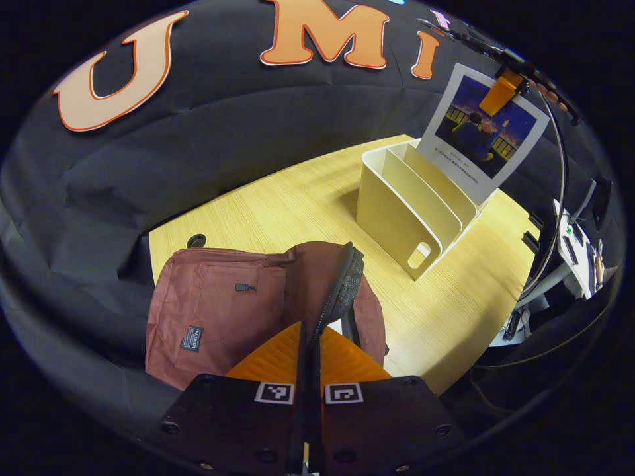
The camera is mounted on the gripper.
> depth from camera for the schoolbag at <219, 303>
Measured from the camera, the schoolbag at <219, 303> is 0.30 m away.
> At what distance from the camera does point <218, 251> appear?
Measured from the camera, point <218, 251> is 0.34 m away.
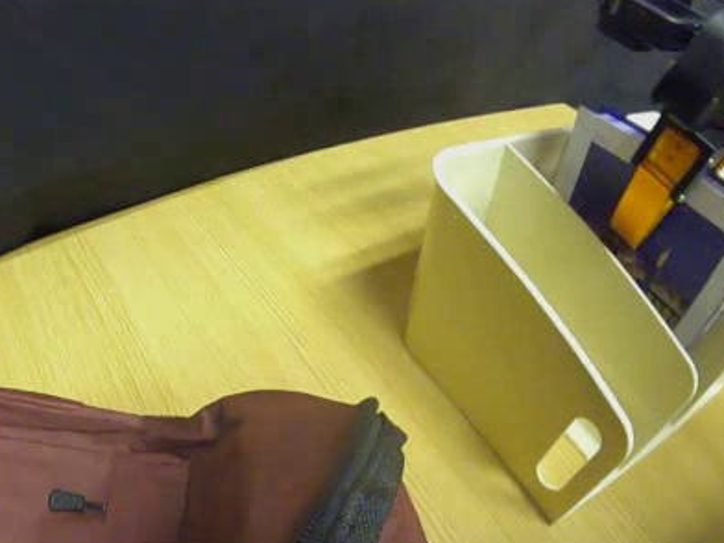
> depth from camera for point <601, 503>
Measured from the camera, point <601, 503> is 0.43 m away.
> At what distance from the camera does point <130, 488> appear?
Measured from the camera, point <130, 488> is 0.31 m away.
